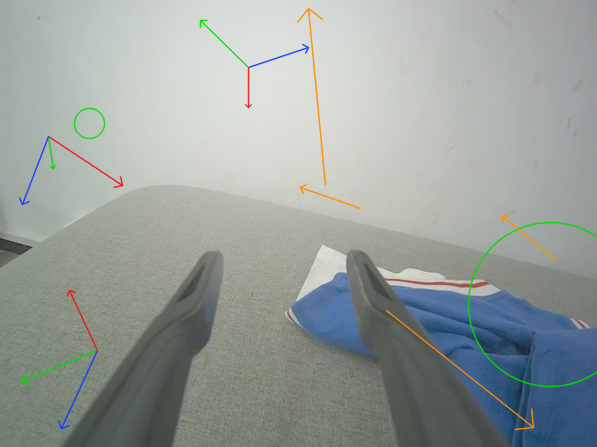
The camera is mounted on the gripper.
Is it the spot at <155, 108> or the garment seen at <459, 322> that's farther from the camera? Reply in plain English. Between the spot at <155, 108> and the garment seen at <459, 322>, the more distant from the lens is the spot at <155, 108>.
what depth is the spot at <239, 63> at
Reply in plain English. From where the picture was taken, the spot at <239, 63> is about 0.507m away.
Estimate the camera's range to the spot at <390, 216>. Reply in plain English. The distance from the camera to the spot at <390, 216> comes out to 0.603m.
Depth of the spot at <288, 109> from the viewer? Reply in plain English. The image puts the spot at <288, 109> at a depth of 0.533m.
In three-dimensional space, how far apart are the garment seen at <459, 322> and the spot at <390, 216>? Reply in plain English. The segment joining the garment seen at <459, 322> and the spot at <390, 216> has a length of 0.385m.
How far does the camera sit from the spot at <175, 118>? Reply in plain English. From the lens, the spot at <175, 118> is about 0.573m away.
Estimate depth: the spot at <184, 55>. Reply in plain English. The camera sees the spot at <184, 55> at a depth of 0.514m.
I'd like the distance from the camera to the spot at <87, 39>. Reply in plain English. The image puts the spot at <87, 39> at a depth of 0.523m.
